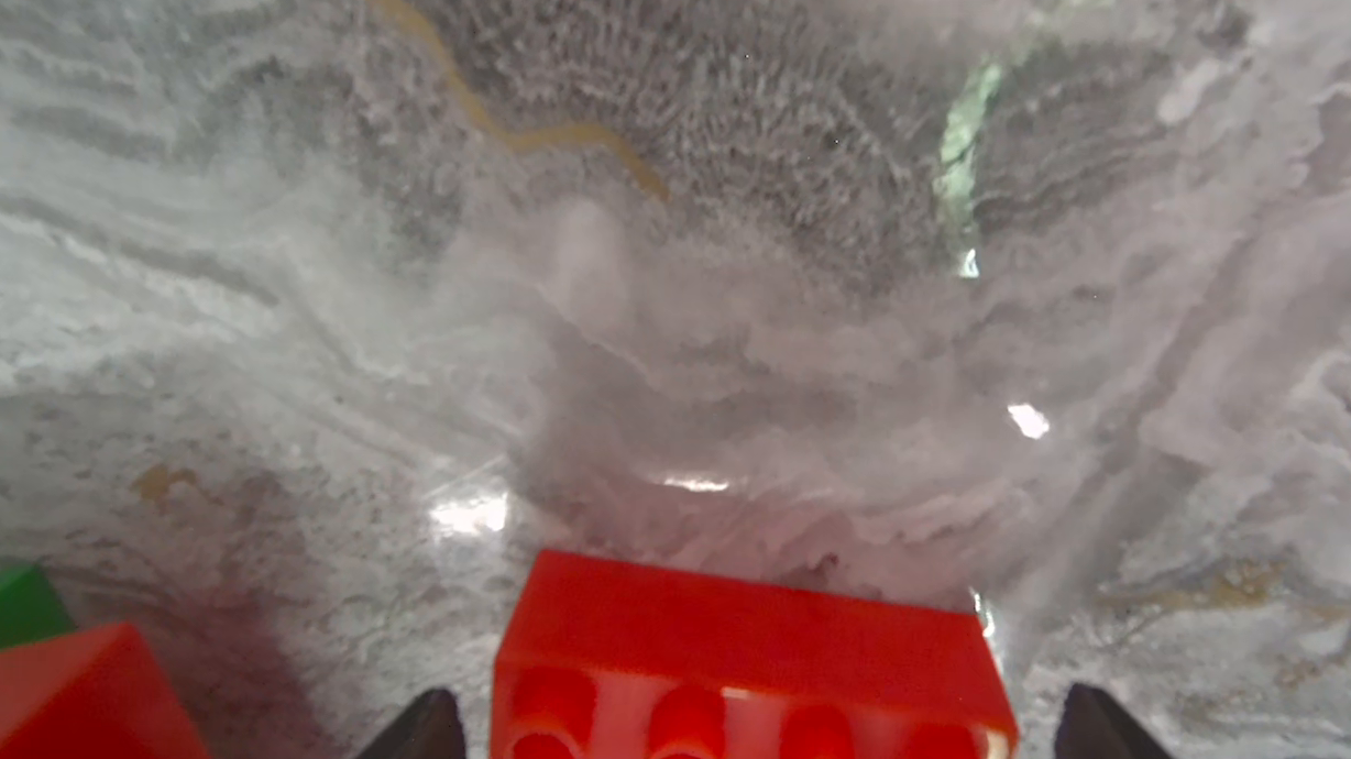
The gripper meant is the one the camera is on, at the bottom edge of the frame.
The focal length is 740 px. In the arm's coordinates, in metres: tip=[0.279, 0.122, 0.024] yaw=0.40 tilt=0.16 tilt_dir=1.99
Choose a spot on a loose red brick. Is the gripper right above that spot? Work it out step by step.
Loose red brick: pixel (750, 740)
Spot straight below the gripper: (758, 734)
Gap right in the image ≈ -0.001 m
Gap up in the image ≈ 0.005 m
Image right, in the arm's axes = (cos(yaw), sin(yaw)) = (cos(0.40), sin(0.40)) = (0.921, 0.389)
Image up, in the arm's axes = (-sin(yaw), cos(yaw)) = (-0.389, 0.921)
Move = gap right × image right + gap up × image up = -0.001 × (0.921, 0.389) + 0.005 × (-0.389, 0.921) = (-0.003, 0.004) m
Goal = tip + move = (0.279, 0.122) + (-0.003, 0.004) = (0.276, 0.126) m
Distance to move = √((-0.003)² + 0.004²) = 0.005 m
Lined up (within 0.02 m)? 0.005 < 0.02, so yes
